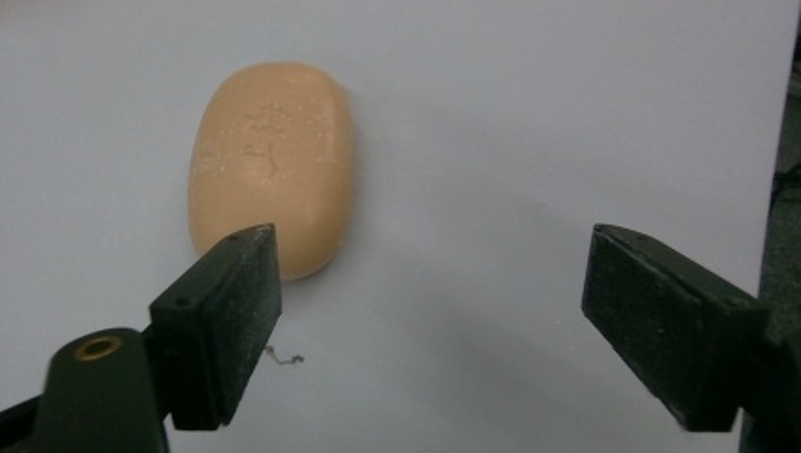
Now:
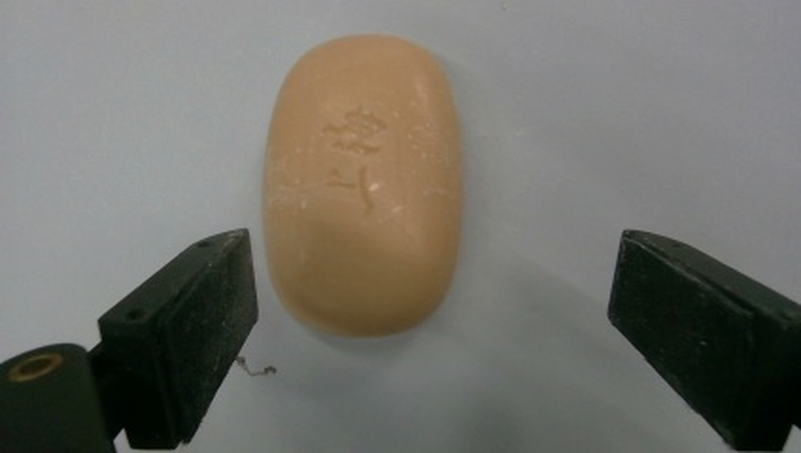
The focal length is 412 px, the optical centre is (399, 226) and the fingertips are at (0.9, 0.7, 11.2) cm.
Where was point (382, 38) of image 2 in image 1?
[294, 62]
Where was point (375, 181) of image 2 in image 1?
[280, 151]
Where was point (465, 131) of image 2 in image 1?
[363, 136]
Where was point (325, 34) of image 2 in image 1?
[251, 61]
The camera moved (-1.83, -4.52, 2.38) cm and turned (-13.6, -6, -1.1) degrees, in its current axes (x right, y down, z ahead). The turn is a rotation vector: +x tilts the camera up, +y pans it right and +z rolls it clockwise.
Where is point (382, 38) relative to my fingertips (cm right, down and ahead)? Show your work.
In image 1: (294, 62)
Lens distortion: small
With the camera's turn undone = (294, 62) rotated by (13.6, 6, 1.1) degrees = (333, -62)
Parallax in y = -62 - 38 = -100 px
Pixels from centre = -62 - 226 = -288 px
Depth = (focal length * move down - pixels from centre * move ahead) / parallax = (412 * (-4.52) - (-288) * 2.38) / (-100) = (-1862.24 - (-685.44)) / (-100) = -1176.8 / (-100) = 11.8 cm
Right of the camera = (x - centre x) * depth / focal length = (382 - 399) * 11.8 / 412 = -0.5 cm
Down from the camera = (y - centre y) * depth / focal length = (38 - 226) * 11.8 / 412 = -5.4 cm
Offset = (right, down, depth) - fingertips = (-0.5, -5.4, 11.8) - (0.9, 0.7, 11.2) = (-1.4, -6.1, 0.6) cm
Between the fingers? no
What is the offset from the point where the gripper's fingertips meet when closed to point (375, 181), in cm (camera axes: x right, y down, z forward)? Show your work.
In image 1: (280, 151)
Lens distortion: small
With the camera's turn undone = (280, 151) rotated by (13.6, 6, 1.1) degrees = (321, 45)
Parallax in y = 45 - 181 = -136 px
Pixels from centre = 45 - 226 = -181 px
Depth = (focal length * move down - pixels from centre * move ahead) / parallax = (412 * (-4.52) - (-181) * 2.38) / (-136) = (-1862.24 - (-430.78)) / (-136) = -1431.46 / (-136) = 10.5 cm
Right of the camera = (x - centre x) * depth / focal length = (375 - 399) * 10.5 / 412 = -0.6 cm
Down from the camera = (y - centre y) * depth / focal length = (181 - 226) * 10.5 / 412 = -1.1 cm
Offset = (right, down, depth) - fingertips = (-0.6, -1.1, 10.5) - (0.9, 0.7, 11.2) = (-1.5, -1.8, -0.7) cm
Between the fingers? no
